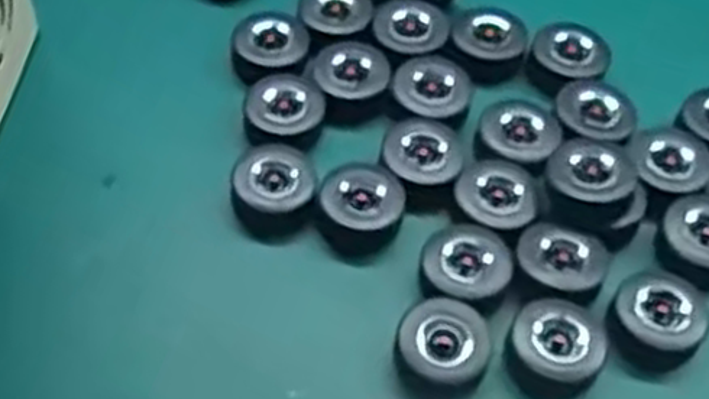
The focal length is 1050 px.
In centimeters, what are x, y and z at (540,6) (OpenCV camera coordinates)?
(10.4, -10.9, 59.6)

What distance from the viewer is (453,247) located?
0.44 m

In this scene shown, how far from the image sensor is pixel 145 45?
52.1 cm

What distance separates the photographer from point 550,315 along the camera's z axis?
16.76 inches

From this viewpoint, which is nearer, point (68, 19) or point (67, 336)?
point (67, 336)

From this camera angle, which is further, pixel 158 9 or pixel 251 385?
pixel 158 9

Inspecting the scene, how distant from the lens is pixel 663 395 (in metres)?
0.44

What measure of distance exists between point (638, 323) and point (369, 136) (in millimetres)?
140

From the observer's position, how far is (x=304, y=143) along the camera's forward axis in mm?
477

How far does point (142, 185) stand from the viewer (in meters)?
0.47

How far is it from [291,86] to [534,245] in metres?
0.13

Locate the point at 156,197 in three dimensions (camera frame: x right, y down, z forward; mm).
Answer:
(-90, -1, 470)

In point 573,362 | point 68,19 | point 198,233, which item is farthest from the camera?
point 68,19

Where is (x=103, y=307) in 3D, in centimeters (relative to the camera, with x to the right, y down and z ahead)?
(-10.6, 4.5, 43.6)

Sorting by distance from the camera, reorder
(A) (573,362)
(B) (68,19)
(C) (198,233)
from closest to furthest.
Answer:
(A) (573,362) < (C) (198,233) < (B) (68,19)

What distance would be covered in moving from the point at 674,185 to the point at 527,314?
0.327 ft

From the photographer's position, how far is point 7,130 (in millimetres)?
479

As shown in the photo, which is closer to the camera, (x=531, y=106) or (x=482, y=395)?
(x=482, y=395)

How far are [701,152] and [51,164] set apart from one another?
29.1 cm

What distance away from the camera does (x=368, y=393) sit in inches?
16.58

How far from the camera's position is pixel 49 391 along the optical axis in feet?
1.35

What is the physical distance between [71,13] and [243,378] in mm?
219
